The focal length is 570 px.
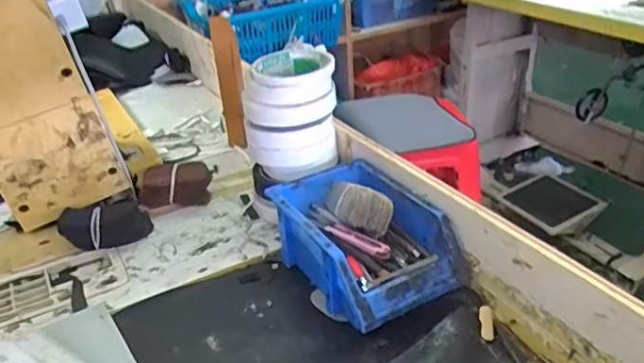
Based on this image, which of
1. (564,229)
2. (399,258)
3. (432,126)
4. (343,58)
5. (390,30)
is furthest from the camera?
(390,30)

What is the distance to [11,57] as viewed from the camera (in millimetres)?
544

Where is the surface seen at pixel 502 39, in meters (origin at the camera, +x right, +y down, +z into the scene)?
(0.750, -0.592, 2.360)

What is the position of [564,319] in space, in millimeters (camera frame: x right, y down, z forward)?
(188, 107, 440)

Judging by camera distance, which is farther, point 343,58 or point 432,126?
point 343,58

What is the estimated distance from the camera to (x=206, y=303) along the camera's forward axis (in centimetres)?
55.9

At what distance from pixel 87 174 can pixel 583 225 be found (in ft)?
6.026

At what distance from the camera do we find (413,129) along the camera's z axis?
5.637ft

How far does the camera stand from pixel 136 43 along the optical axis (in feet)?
5.204

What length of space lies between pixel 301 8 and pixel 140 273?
1701mm

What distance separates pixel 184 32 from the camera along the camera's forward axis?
1247 millimetres

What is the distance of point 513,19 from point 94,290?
7.032 ft

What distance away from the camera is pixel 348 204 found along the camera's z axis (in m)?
0.562

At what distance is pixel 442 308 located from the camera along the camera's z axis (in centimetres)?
51.1

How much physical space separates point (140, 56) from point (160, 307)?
2.933ft

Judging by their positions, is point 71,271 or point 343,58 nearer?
point 71,271

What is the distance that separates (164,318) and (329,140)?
0.268 metres

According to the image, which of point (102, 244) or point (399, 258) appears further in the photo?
point (102, 244)

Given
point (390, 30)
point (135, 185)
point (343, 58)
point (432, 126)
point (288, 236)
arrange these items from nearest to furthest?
1. point (288, 236)
2. point (135, 185)
3. point (432, 126)
4. point (343, 58)
5. point (390, 30)

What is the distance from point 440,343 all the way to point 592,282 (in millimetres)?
134

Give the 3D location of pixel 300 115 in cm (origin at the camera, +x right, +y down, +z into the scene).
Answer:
(-2.4, -7.2, 61.7)

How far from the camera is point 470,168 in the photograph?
67.77 inches

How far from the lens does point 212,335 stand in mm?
518
